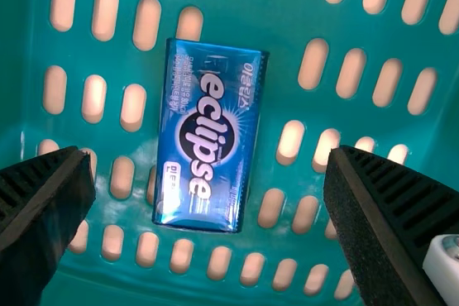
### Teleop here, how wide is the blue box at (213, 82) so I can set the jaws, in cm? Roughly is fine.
Somewhere near 4 cm.

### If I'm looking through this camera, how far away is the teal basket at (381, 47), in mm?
Estimated at 143 mm.

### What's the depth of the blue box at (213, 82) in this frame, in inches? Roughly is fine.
That's 5 in.

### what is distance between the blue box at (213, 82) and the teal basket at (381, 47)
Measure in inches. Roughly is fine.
Somewhere around 3 in.

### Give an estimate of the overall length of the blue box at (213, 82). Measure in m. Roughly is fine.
I make the blue box at (213, 82) about 0.08 m.

